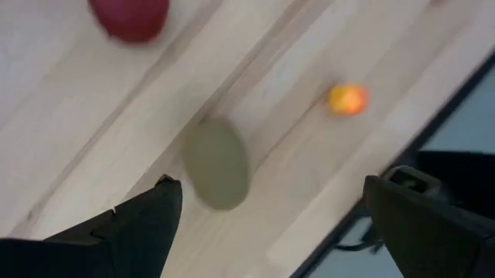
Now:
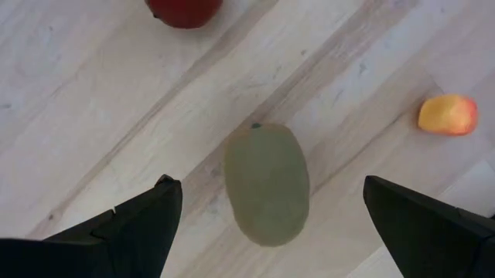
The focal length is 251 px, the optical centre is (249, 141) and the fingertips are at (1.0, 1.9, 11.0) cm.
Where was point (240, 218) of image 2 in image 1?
[201, 194]
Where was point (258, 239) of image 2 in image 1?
[216, 206]
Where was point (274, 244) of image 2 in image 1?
[228, 208]
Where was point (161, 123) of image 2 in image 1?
[123, 123]
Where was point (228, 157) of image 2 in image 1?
[185, 149]
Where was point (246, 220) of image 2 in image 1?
[205, 195]
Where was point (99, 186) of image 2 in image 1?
[73, 184]
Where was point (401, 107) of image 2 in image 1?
[314, 97]
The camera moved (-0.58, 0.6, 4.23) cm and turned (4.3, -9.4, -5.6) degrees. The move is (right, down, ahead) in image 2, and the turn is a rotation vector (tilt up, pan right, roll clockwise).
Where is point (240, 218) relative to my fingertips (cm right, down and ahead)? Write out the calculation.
Same point in image 1: (201, 194)
Lens distortion: small
With the camera's turn undone = (201, 194) rotated by (-4.3, 9.4, 5.6) degrees = (236, 210)
Disparity in y = 210 - 218 = -8 px, too small to triangulate
Depth by eye ≈ 13.7 cm
Right of the camera = (x - centre x) * depth / focal length = (240 - 249) * 13.7 / 251 = -0.5 cm
Down from the camera = (y - centre y) * depth / focal length = (218 - 141) * 13.7 / 251 = 4.2 cm
Offset = (right, down, depth) - fingertips = (-0.5, 4.2, 13.7) - (1.0, 1.9, 11.0) = (-1.5, 2.3, 2.7) cm
Between the fingers? no
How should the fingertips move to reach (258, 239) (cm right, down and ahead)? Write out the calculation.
Same point in image 1: (216, 206)
Lens distortion: small
With the camera's turn undone = (216, 206) rotated by (-4.3, 9.4, 5.6) degrees = (250, 224)
Disparity in y = 224 - 239 = -15 px
Pixels from centre = 224 - 141 = 83 px
Depth = (focal length * move down - pixels from centre * move ahead) / disparity = (251 * 0.6 - 83 * 4.23) / (-15) = (150.6 - 351.09) / (-15) = -200.49 / (-15) = 13.4 cm
Right of the camera = (x - centre x) * depth / focal length = (258 - 249) * 13.4 / 251 = 0.5 cm
Down from the camera = (y - centre y) * depth / focal length = (239 - 141) * 13.4 / 251 = 5.2 cm
Offset = (right, down, depth) - fingertips = (0.5, 5.2, 13.4) - (1.0, 1.9, 11.0) = (-0.5, 3.3, 2.4) cm
Between the fingers? no
